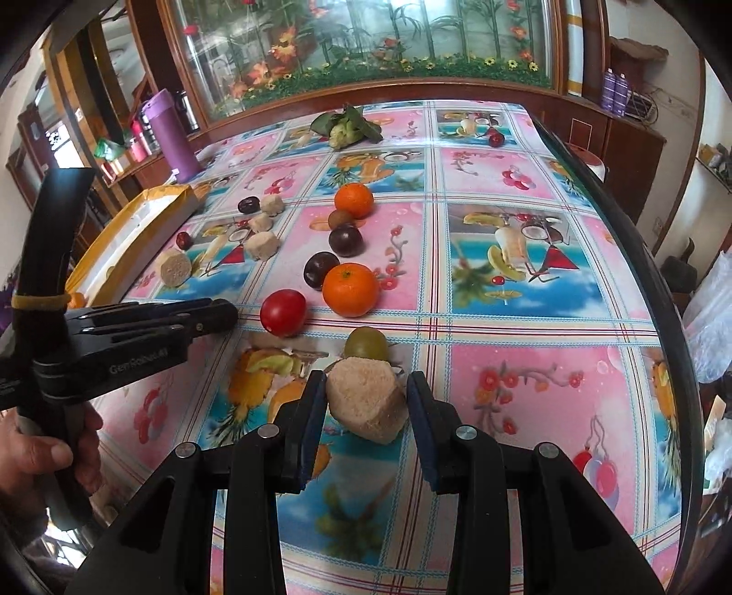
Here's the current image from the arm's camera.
Q1. Printing this photo line by line beginning at the top, would the red tomato located at <283, 312> start printing later than the purple flask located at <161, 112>?
A1. yes

Q2. If a tracker's offset is estimated x minus true x (rightward positive), and it put the estimate on the orange located at <349, 286> when the truth was the purple flask, is the offset negative or positive?
A2. positive

Q3. Does the left side of the frame lie nearer to the purple flask than the right side does?
A3. yes

Q4. In a camera coordinate system whose z axis points into the scene, would the green round fruit located at <367, 343> sit at a lower z than the purple flask?
A4. yes

Q5. Of the statements the purple flask is nearer or the green round fruit located at <367, 343> is nearer, regarding closeness to the lens, which one holds?
A5. the green round fruit is nearer

